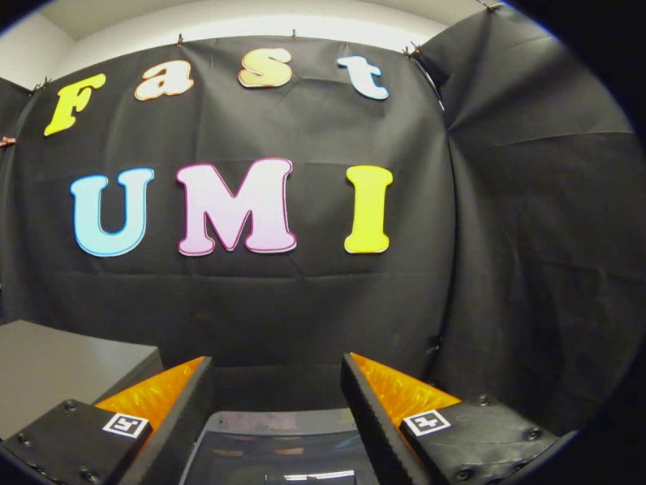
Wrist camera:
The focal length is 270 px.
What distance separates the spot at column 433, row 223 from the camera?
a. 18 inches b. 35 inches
b
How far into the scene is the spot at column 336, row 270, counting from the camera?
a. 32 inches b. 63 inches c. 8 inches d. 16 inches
a
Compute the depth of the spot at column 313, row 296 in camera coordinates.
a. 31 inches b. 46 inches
a
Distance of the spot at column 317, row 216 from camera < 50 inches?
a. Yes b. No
a
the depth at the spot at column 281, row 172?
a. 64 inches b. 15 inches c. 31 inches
c
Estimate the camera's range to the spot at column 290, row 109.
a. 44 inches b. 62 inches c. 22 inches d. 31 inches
d
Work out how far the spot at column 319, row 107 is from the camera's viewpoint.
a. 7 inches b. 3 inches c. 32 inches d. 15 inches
c
